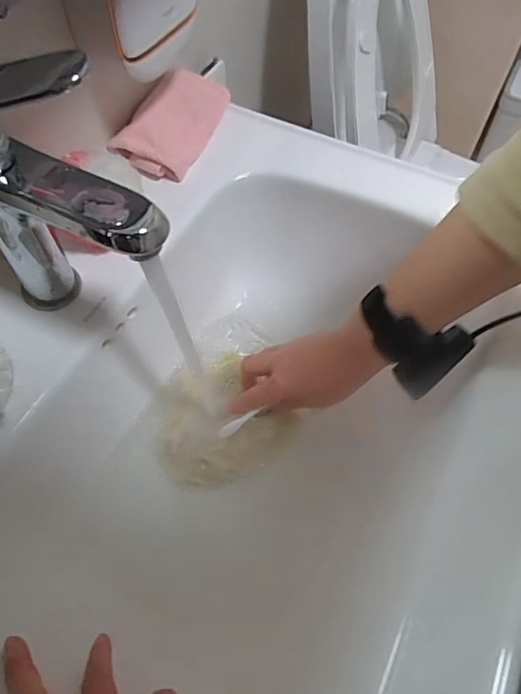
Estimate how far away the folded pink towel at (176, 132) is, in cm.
51.1
